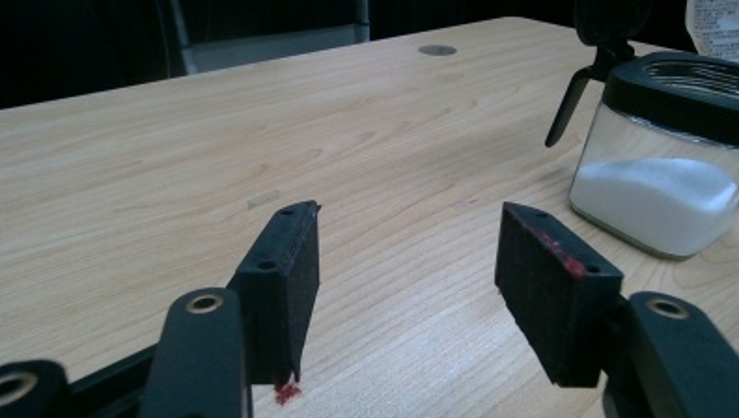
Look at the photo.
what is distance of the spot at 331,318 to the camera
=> 18.1 centimetres
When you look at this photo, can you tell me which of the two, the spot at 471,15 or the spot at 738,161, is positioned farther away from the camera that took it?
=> the spot at 471,15
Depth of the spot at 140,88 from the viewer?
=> 41.7 centimetres
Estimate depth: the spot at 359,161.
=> 29.4 centimetres
